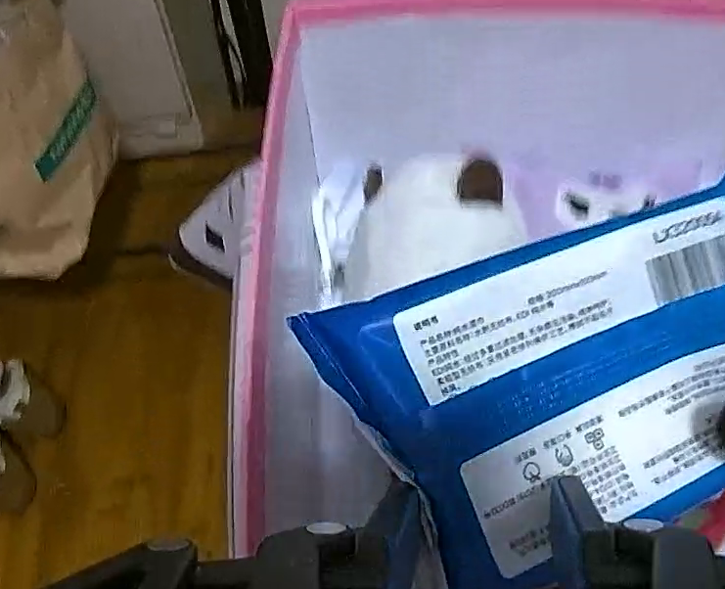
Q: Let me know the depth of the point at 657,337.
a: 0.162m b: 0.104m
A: a
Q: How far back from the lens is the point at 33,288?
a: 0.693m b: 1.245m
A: b
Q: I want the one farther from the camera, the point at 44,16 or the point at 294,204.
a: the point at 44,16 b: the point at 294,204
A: a
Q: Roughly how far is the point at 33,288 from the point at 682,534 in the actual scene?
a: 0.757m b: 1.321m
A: b
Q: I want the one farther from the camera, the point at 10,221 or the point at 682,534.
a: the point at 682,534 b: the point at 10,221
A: b
